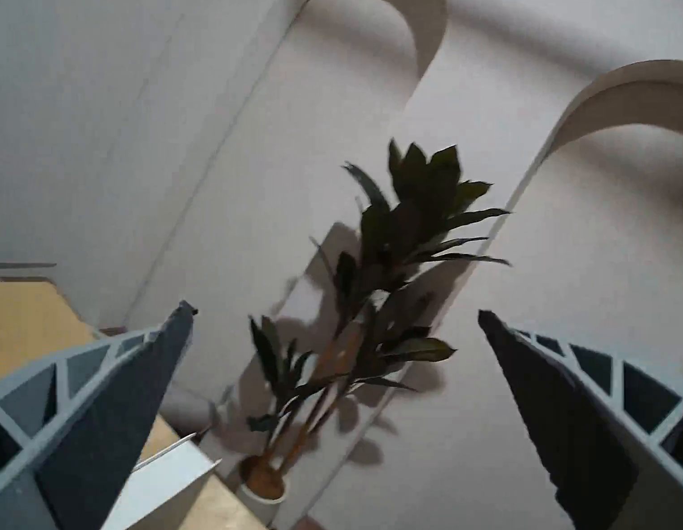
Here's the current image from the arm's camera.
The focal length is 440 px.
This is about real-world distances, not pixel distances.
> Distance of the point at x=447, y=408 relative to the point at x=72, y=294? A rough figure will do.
roughly 190 cm
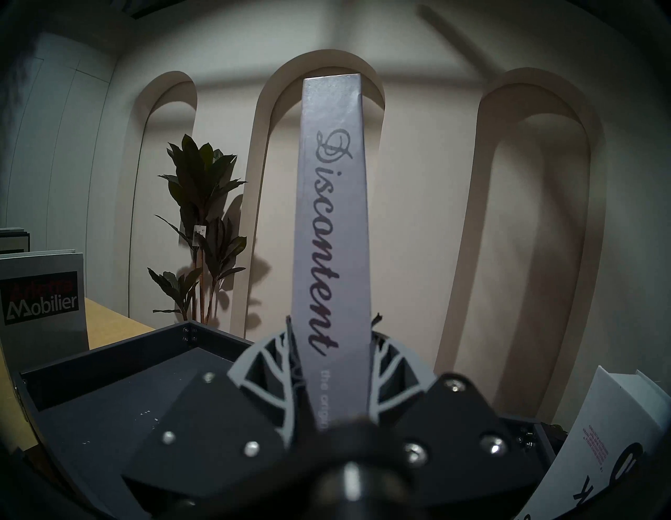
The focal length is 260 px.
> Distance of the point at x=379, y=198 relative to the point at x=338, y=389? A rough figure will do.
roughly 134 cm
